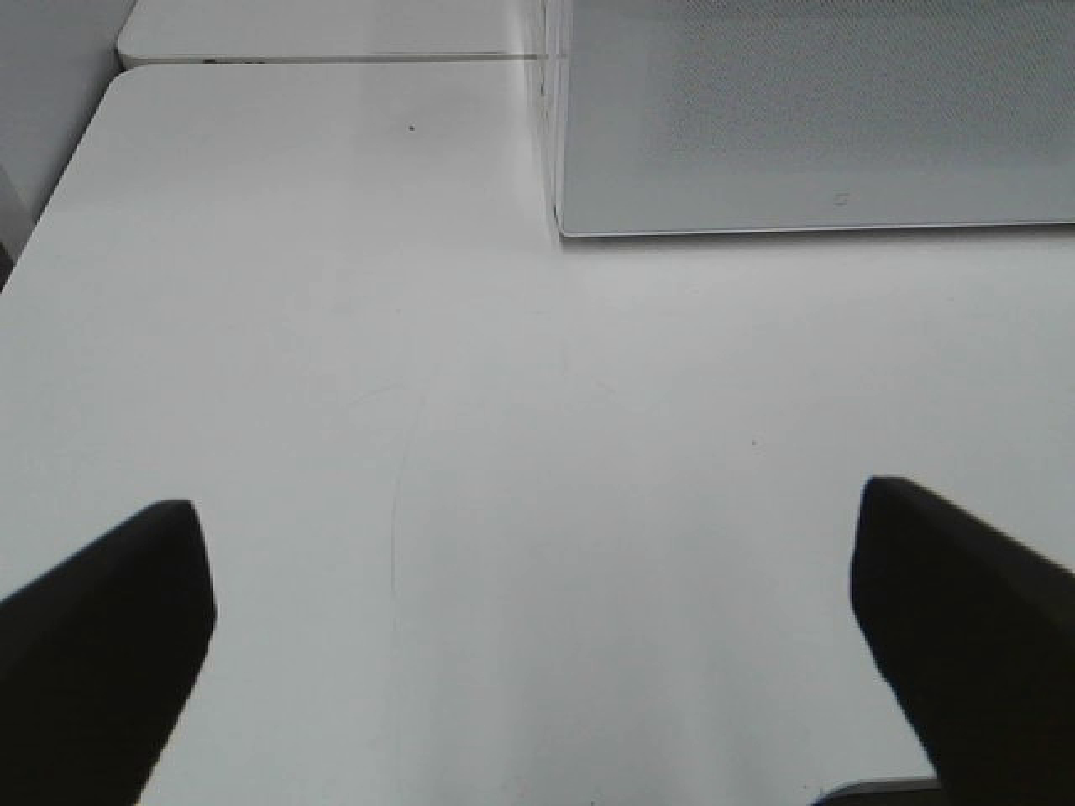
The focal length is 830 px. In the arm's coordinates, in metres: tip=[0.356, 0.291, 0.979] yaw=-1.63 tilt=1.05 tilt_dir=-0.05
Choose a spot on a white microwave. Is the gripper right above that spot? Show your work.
White microwave: pixel (807, 118)
Where the gripper would land: below the picture
Gap right in the picture ≈ 0.155 m
Gap up in the picture ≈ 0.354 m
Picture right, in the arm's axes = (cos(yaw), sin(yaw)) = (cos(-1.63), sin(-1.63)) = (-0.059, -0.998)
Picture up, in the arm's axes = (-sin(yaw), cos(yaw)) = (0.998, -0.059)
Move = gap right × picture right + gap up × picture up = 0.155 × (-0.059, -0.998) + 0.354 × (0.998, -0.059) = (0.344, -0.176) m
Goal = tip + move = (0.356, 0.291) + (0.344, -0.176) = (0.700, 0.115) m
Length of the move = √(0.344² + (-0.176)²) = 0.386 m
Lined up (within 0.02 m)? 0.386 ≥ 0.02, so no
